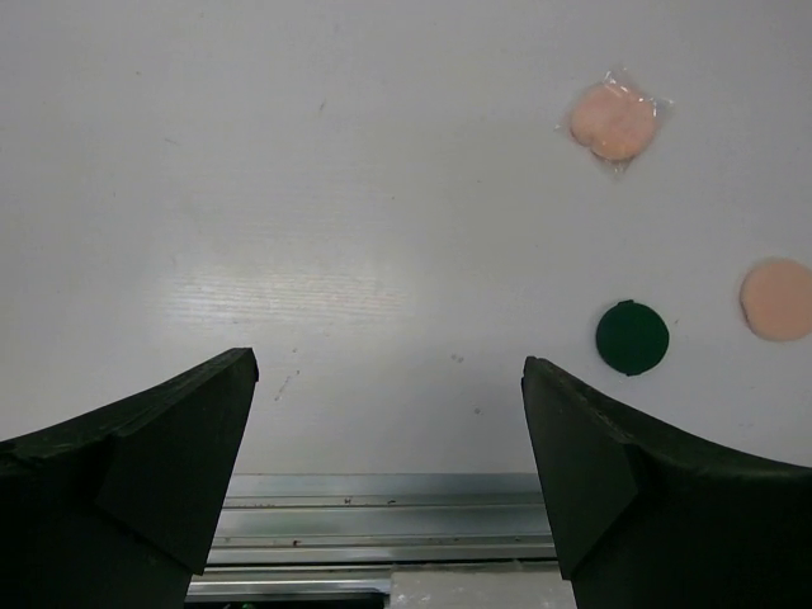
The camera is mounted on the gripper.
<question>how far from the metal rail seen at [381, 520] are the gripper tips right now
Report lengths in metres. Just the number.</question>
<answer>0.255</answer>
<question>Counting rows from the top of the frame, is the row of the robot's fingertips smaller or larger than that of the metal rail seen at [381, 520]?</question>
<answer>smaller</answer>
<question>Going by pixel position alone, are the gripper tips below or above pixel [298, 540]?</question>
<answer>above</answer>
